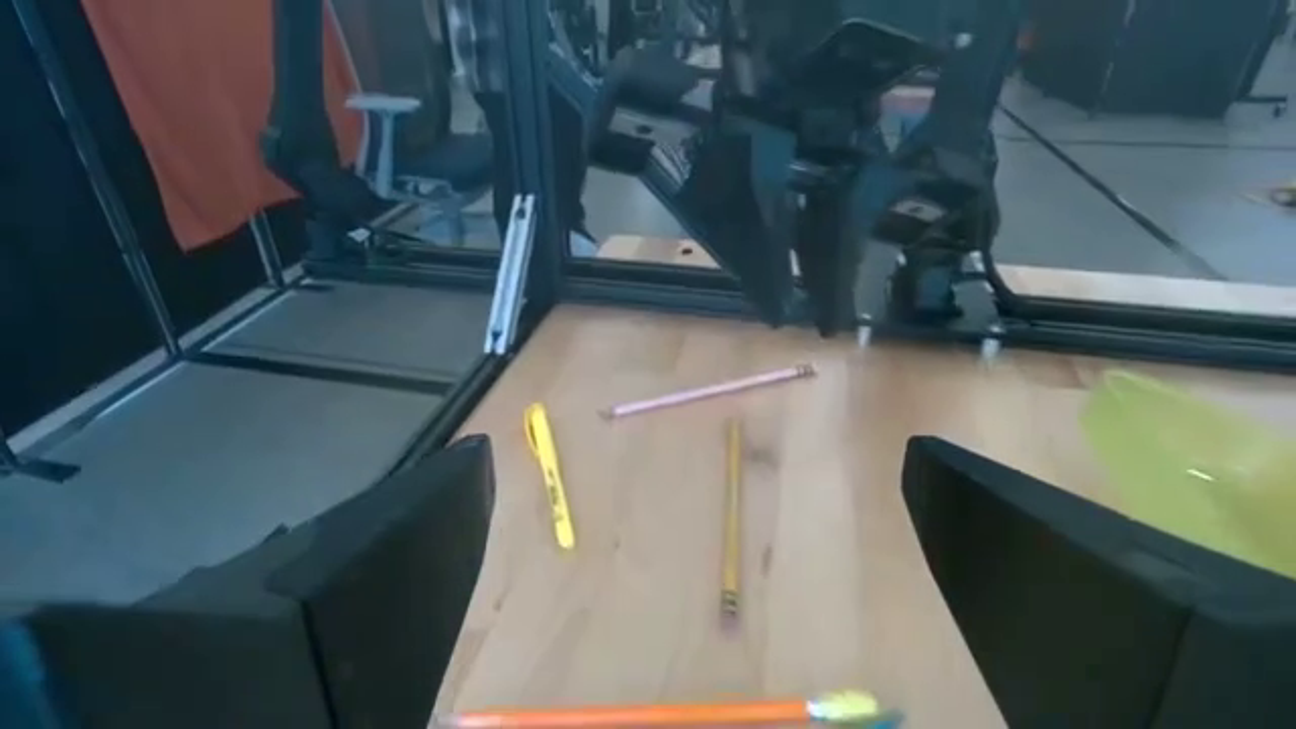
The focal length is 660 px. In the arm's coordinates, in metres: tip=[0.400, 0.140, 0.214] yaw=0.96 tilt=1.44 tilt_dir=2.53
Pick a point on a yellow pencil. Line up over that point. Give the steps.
Yellow pencil: at (732, 568)
Where the gripper would land: below the picture
Error right in the picture ~ 0.033 m
Error up in the picture ~ 0.189 m
Picture right, in the arm's axes = (cos(yaw), sin(yaw)) = (cos(0.96), sin(0.96)) = (0.574, 0.819)
Picture up, in the arm's axes = (-sin(yaw), cos(yaw)) = (-0.819, 0.574)
Move = error right * picture right + error up * picture up = 0.033 * (0.574, 0.819) + 0.189 * (-0.819, 0.574) = (-0.136, 0.136) m
Goal = tip + move = (0.400, 0.140) + (-0.136, 0.136) = (0.264, 0.276) m
Length of the move = sqrt((-0.136)**2 + 0.136**2) = 0.192 m
Lined up already (within 0.02 m)? 0.192 >= 0.02, so no
